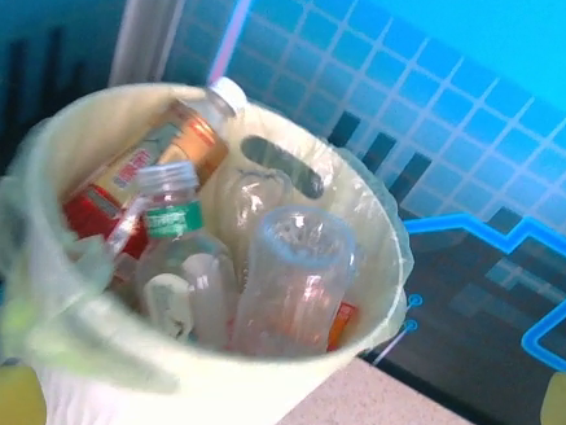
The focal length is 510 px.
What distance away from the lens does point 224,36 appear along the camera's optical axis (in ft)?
1.705

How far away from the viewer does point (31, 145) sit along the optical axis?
30.3cm

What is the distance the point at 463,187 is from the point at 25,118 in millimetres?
428

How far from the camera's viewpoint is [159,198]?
0.357 meters

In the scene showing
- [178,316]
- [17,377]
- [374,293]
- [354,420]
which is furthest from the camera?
[354,420]

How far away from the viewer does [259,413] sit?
1.055 ft

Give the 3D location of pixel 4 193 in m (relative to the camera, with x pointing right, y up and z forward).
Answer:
(-0.159, 0.011, 0.287)

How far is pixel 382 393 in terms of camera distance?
0.663 metres

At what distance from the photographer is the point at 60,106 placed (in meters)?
0.477

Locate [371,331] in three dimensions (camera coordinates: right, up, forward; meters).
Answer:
(0.055, -0.074, 0.313)

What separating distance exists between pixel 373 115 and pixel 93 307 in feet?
1.174

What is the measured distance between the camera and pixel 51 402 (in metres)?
0.357

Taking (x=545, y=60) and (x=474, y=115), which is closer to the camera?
(x=545, y=60)

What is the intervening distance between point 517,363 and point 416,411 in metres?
0.144

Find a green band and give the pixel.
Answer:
[171, 219]

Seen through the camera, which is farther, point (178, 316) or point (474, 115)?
point (474, 115)

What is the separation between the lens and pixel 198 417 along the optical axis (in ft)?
1.003

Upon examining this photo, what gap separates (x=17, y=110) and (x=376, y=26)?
326 millimetres
